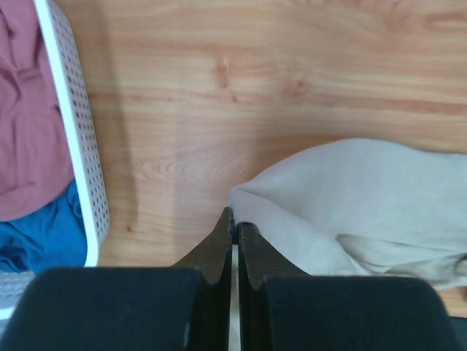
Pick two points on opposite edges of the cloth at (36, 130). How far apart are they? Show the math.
Actual size ≈ 19.1 cm
Endpoints: (36, 17), (36, 209)
Size in the image = 209 − 17 = 192 px
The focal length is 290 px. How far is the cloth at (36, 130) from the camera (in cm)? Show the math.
Depth = focal length × actual size / size in the image = 290 × 19.1 / 192 = 28.8 cm
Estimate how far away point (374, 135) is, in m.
0.34
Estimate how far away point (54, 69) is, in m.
0.24
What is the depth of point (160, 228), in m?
0.36
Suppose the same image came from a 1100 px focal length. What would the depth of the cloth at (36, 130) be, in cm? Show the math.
Depth = focal length × actual size / size in the image = 1100 × 19.1 / 192 = 109.4 cm
